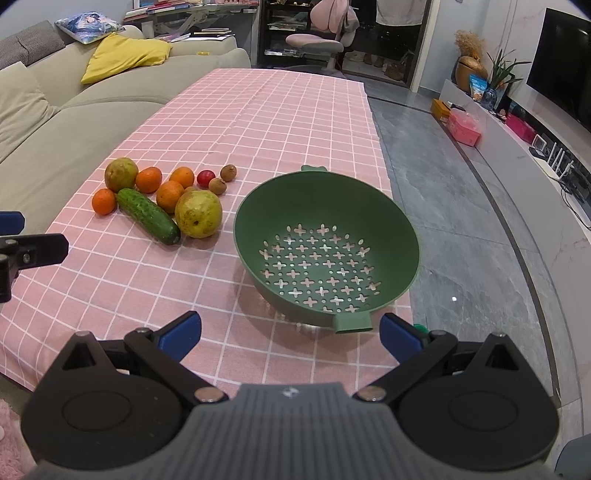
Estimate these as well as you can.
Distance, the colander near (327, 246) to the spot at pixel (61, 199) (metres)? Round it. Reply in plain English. Estimated: 0.52 m.
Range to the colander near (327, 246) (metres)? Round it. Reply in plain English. Estimated at 0.37 m.
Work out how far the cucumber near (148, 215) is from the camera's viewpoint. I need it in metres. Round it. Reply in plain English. The cucumber near (148, 215) sits about 0.33 m away.
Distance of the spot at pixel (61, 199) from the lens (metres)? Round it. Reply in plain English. I'd estimate 0.41 m.
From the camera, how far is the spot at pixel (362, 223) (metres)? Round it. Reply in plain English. 0.36 m from the camera.
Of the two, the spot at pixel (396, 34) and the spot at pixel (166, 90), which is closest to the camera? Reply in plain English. The spot at pixel (166, 90) is nearer the lens.
